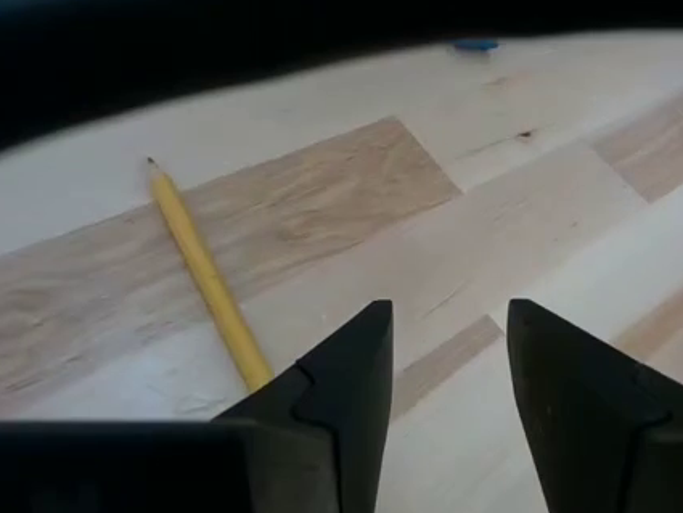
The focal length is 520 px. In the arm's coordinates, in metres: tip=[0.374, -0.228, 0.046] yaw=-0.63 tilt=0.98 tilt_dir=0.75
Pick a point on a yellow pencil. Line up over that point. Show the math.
Yellow pencil: at (233, 328)
Where the gripper would land: (393, 399)
Offset right in the image ≈ -0.048 m
Offset up in the image ≈ 0.015 m
Image right, in the arm's axes = (cos(yaw), sin(yaw)) = (cos(-0.63), sin(-0.63)) = (0.808, -0.589)
Image up, in the arm's axes = (-sin(yaw), cos(yaw)) = (0.589, 0.808)
Move = offset right · image right + offset up · image up = -0.048 · (0.808, -0.589) + 0.015 · (0.589, 0.808) = (-0.030, 0.040) m
Goal = tip + move = (0.374, -0.228) + (-0.030, 0.040) = (0.344, -0.188) m
Length of the move = √((-0.030)² + 0.040²) = 0.050 m
Lined up already (within 0.02 m)? 0.050 ≥ 0.02, so no
